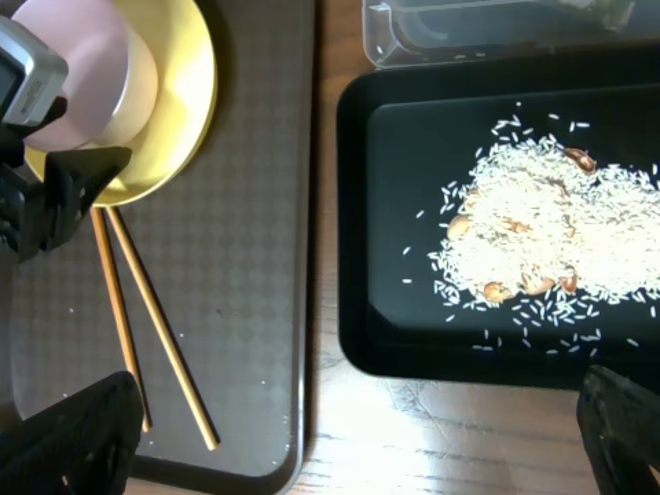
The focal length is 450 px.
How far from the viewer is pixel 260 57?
32.9 centimetres

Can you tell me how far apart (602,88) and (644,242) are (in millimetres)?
96

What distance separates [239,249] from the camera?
13.44 inches

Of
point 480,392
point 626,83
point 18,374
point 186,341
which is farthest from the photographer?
point 18,374

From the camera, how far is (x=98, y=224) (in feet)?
1.232

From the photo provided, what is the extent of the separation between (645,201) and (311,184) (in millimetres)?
214

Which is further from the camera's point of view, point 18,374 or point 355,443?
point 18,374

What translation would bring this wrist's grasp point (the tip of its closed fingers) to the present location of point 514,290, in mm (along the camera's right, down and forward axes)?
(115, -7, 186)

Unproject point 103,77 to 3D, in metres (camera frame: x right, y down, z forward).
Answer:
(-0.165, -0.125, 0.332)

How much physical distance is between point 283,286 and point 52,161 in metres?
0.163

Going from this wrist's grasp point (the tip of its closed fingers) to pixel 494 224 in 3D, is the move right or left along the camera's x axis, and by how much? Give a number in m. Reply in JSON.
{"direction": "right", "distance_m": 0.102}

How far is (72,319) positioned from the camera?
0.393 metres

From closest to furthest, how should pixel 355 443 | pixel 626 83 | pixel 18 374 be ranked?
pixel 626 83 → pixel 355 443 → pixel 18 374

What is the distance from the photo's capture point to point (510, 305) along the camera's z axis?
28.3 cm

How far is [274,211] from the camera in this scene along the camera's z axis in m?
0.331

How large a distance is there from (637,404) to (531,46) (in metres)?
0.259

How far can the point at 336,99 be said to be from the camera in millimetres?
315

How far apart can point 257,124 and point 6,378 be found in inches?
12.94

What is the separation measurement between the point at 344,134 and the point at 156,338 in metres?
0.225

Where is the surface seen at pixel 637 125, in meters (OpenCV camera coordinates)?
(0.184, -0.073, 0.256)

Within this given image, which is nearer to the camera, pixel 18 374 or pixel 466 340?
pixel 466 340

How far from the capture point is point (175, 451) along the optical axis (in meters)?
0.367

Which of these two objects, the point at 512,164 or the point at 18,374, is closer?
the point at 512,164

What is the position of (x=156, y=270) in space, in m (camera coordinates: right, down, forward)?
(-0.139, 0.018, 0.365)

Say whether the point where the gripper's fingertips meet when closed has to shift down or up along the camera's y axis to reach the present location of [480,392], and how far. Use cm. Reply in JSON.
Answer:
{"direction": "down", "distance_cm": 6.3}

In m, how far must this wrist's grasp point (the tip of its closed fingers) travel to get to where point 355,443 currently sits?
0.253

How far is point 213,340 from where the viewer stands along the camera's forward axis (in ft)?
1.154
